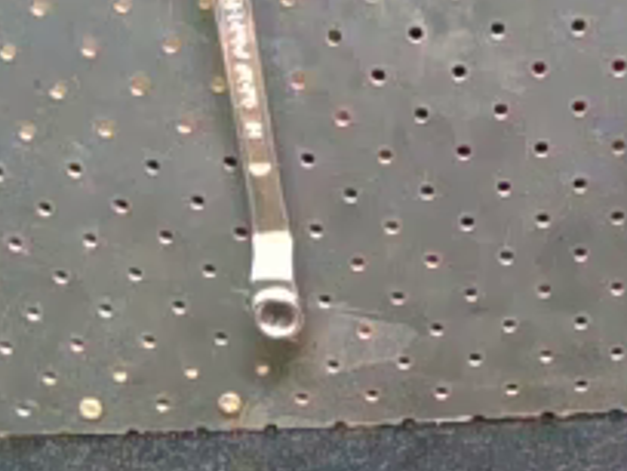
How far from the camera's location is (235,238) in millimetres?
356

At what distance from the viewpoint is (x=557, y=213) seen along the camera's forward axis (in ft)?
1.098

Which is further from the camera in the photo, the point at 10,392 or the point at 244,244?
the point at 10,392

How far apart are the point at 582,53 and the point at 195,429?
19.9cm

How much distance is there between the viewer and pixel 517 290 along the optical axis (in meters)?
0.347

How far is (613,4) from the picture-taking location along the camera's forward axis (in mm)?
307

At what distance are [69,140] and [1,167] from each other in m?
0.026

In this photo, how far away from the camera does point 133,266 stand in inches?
14.38

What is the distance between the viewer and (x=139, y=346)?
37.7 cm

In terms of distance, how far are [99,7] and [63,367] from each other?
0.132m

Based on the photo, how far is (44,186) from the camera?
35.9cm

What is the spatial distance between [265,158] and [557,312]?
11.5 cm

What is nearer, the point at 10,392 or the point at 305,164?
the point at 305,164

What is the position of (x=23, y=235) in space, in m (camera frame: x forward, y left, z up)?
(0.367, 0.097, -0.001)

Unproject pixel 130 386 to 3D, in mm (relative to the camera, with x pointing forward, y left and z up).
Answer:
(384, 65, -56)

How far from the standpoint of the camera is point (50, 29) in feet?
1.110

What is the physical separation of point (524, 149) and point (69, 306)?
0.170 m

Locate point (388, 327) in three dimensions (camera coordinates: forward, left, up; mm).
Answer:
(360, -28, -33)

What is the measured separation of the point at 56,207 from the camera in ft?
1.186

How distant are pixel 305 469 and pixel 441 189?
0.365 feet
